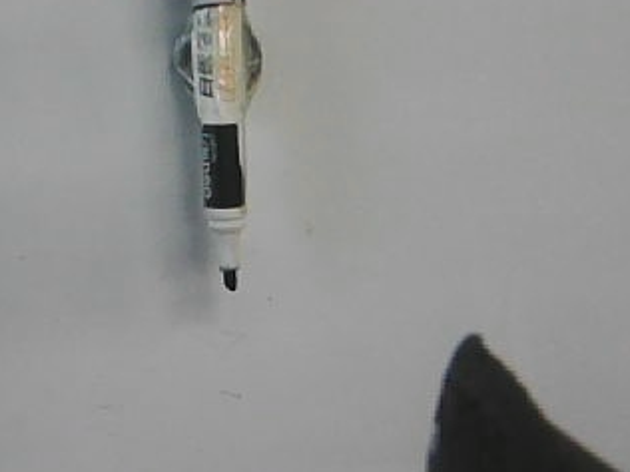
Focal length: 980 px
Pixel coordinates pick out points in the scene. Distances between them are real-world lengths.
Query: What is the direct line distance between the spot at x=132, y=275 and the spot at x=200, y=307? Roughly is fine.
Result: Roughly 3 centimeters in a straight line.
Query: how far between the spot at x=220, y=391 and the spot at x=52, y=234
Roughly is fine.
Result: About 9 centimeters.
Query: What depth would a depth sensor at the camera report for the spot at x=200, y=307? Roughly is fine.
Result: 36 centimeters.
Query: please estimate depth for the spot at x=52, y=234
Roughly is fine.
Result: Looks like 34 centimeters.
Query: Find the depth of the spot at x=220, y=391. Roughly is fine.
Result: Approximately 37 centimeters.
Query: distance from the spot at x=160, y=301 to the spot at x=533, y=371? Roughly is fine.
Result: About 14 centimeters, straight-line.
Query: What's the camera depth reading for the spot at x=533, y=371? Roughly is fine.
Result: Its depth is about 39 centimeters.
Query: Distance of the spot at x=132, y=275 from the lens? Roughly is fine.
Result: About 35 centimeters from the camera.
